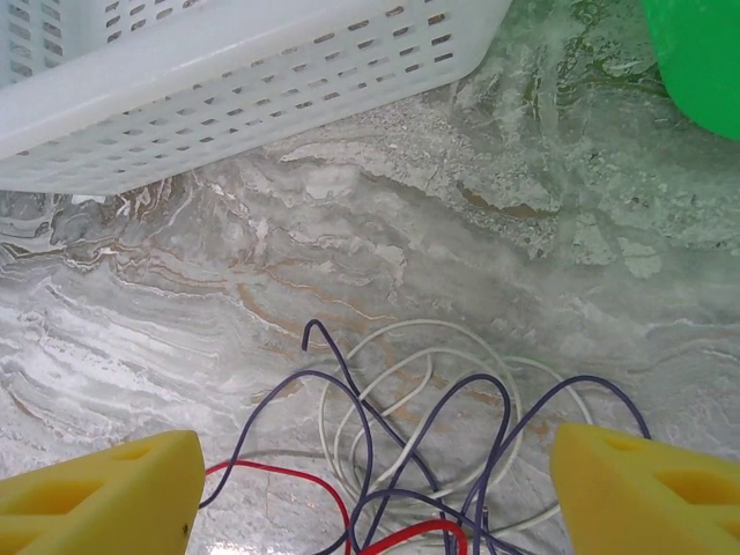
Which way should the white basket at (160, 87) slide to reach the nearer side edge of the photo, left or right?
left
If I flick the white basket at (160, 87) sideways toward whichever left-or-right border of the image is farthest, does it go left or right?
right
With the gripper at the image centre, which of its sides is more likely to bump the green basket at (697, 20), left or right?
right
